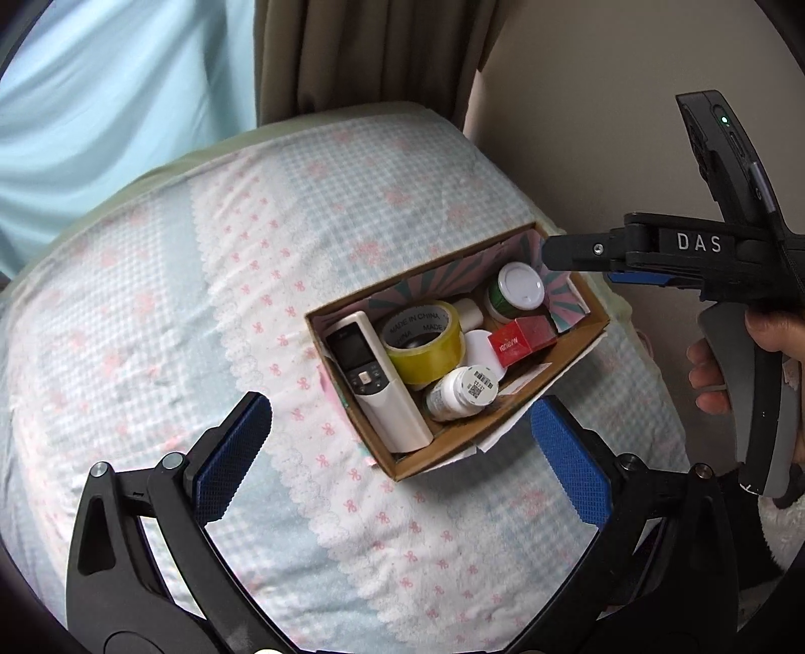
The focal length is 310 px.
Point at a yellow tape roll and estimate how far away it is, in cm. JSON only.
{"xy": [420, 357], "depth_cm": 30.0}
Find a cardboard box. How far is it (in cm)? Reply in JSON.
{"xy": [509, 246], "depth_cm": 39.2}
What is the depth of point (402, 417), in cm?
29.7
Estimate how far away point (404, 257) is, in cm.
44.1
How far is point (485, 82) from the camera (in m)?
0.660
